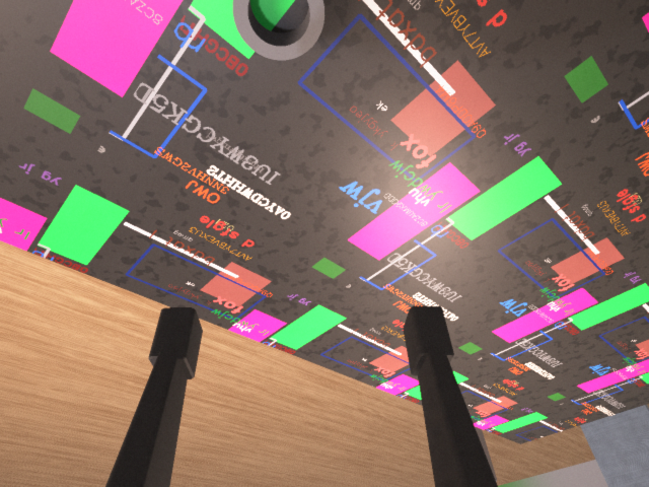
<question>I need to know: is the surface at (30, 356) over 4000mm from the camera? Answer yes or no.</question>
<answer>no</answer>
<question>Does the surface at (205, 380) appear deeper in the image than the surface at (73, 261)? Answer yes or no.</question>
<answer>yes</answer>
<question>I'd like the distance from the camera to the surface at (139, 366).</question>
<answer>2071mm</answer>
